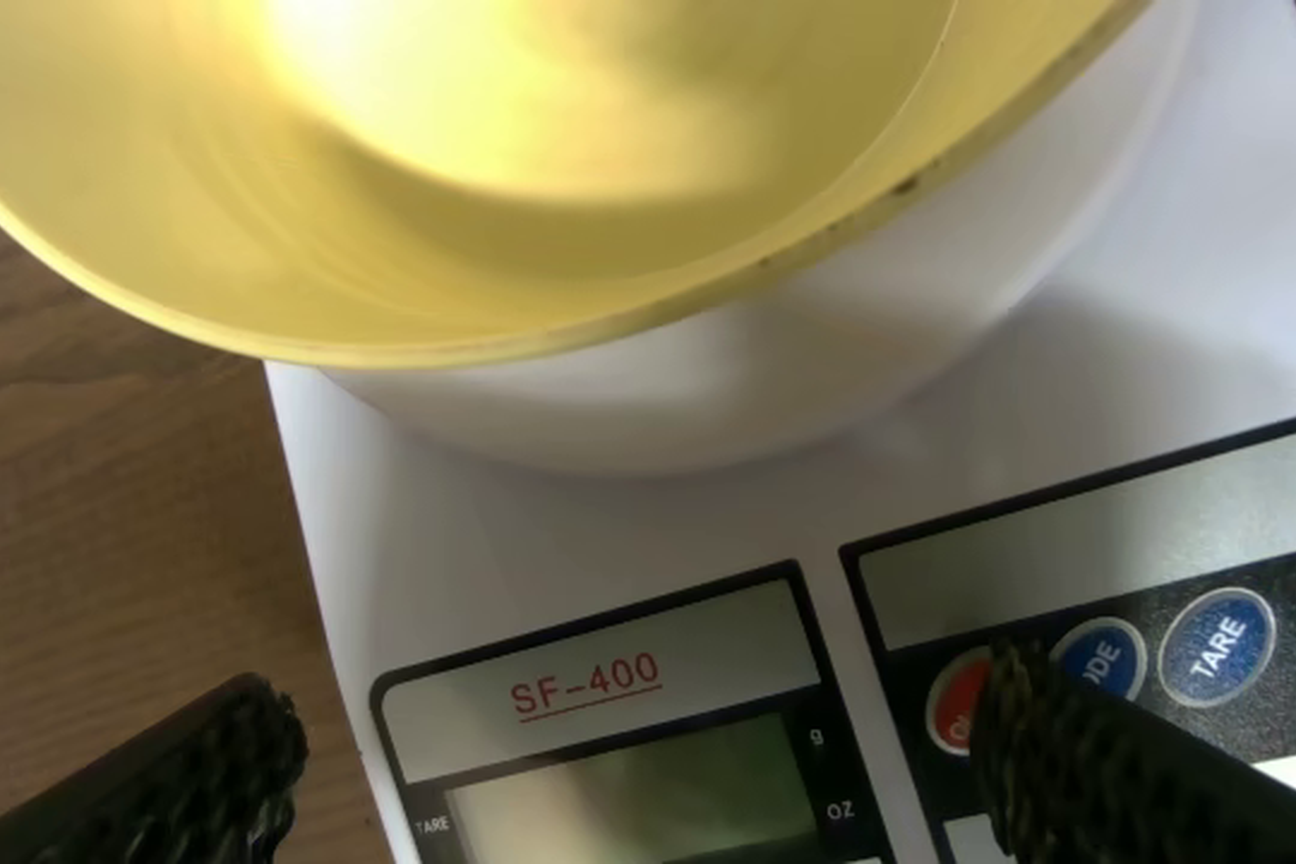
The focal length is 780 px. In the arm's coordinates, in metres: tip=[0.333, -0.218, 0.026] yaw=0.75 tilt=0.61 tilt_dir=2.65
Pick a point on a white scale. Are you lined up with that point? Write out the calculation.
White scale: pixel (1225, 265)
Spot straight below the gripper: (646, 687)
Offset right in the picture ≈ 0.072 m
Offset up in the picture ≈ 0.054 m
Picture right, in the arm's axes = (cos(yaw), sin(yaw)) = (cos(0.75), sin(0.75)) = (0.732, 0.682)
Picture up, in the arm's axes = (-sin(yaw), cos(yaw)) = (-0.682, 0.732)
Move = offset right × picture right + offset up × picture up = 0.072 × (0.732, 0.682) + 0.054 × (-0.682, 0.732) = (0.016, 0.089) m
New position = tip + move = (0.333, -0.218) + (0.016, 0.089) = (0.349, -0.129) m
Length of the move = √(0.016² + 0.089²) = 0.090 m
Lined up (within 0.02 m)? 0.090 ≥ 0.02, so no
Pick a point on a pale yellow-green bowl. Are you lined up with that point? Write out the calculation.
Pale yellow-green bowl: pixel (505, 195)
Spot straight below the gripper: (646, 687)
Offset right in the picture ≈ -0.014 m
Offset up in the picture ≈ 0.064 m
Picture right, in the arm's axes = (cos(yaw), sin(yaw)) = (cos(0.75), sin(0.75)) = (0.732, 0.682)
Picture up, in the arm's axes = (-sin(yaw), cos(yaw)) = (-0.682, 0.732)
Move = offset right × picture right + offset up × picture up = -0.014 × (0.732, 0.682) + 0.064 × (-0.682, 0.732) = (-0.054, 0.037) m
New position = tip + move = (0.333, -0.218) + (-0.054, 0.037) = (0.279, -0.181) m
Length of the move = √((-0.054)² + 0.037²) = 0.065 m
Lined up (within 0.02 m)? 0.065 ≥ 0.02, so no
